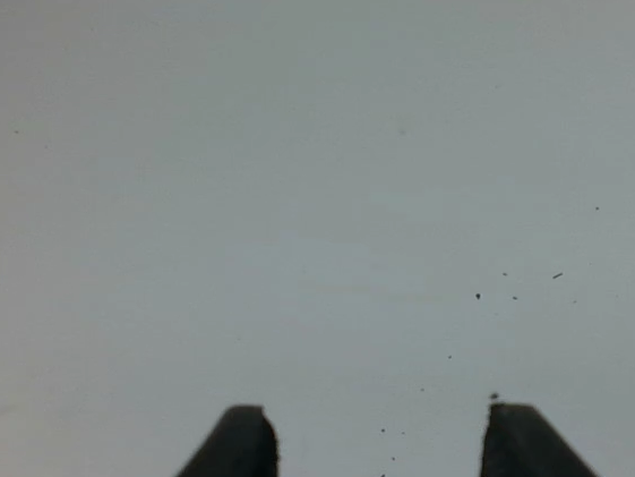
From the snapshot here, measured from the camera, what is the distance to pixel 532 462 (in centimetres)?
9.8

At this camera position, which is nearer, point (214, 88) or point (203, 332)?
point (203, 332)

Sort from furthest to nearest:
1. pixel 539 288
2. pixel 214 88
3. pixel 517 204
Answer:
pixel 214 88 → pixel 517 204 → pixel 539 288

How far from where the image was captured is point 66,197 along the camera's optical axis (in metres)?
0.393

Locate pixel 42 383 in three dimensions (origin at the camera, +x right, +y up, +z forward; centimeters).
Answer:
(-8.6, -4.5, 32.5)

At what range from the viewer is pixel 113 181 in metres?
0.394

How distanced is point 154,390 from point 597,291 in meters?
0.137

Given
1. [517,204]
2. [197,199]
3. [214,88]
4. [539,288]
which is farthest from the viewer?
[214,88]

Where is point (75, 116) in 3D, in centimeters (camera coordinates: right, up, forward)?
(-10.1, 5.1, 43.3)

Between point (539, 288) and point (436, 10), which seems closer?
point (539, 288)

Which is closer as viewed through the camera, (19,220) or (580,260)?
(580,260)

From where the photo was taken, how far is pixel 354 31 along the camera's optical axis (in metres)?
0.437

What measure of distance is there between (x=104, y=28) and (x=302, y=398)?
0.828 ft

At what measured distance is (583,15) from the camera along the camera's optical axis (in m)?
0.411

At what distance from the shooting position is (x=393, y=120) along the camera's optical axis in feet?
1.268

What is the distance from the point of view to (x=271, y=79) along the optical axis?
1.386 feet

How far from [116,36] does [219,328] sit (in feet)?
0.662

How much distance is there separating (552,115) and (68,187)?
0.186 metres

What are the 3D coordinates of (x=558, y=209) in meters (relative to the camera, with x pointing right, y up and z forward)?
(0.079, 0.010, 0.334)

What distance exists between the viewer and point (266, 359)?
1.024 ft

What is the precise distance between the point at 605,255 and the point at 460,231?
4.8 centimetres

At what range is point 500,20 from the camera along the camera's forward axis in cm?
42.0

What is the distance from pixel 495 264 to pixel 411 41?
13.7 cm
